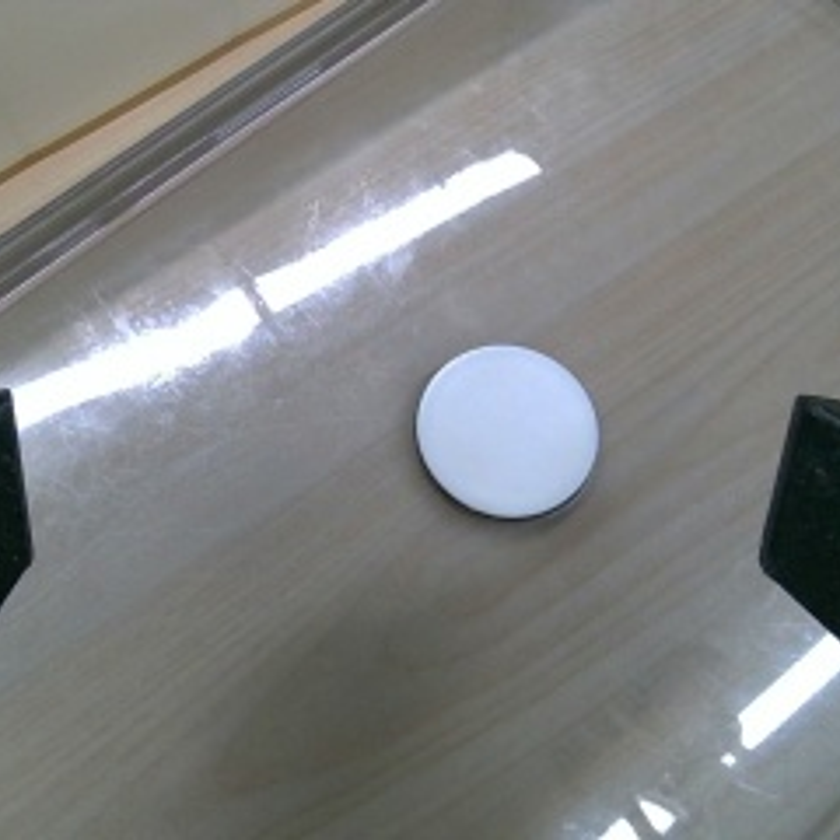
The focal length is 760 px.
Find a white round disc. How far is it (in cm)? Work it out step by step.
Location: (505, 421)
Endpoints: (418, 432), (596, 432)
Span in the image = 596 - 418 = 178 px
Actual span ≈ 3.5 cm
Depth = focal length · actual span / span in the image = 760 · 3.5 / 178 = 14.9 cm
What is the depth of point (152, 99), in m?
0.182
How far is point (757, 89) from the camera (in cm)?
18.1
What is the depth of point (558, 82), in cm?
18.3
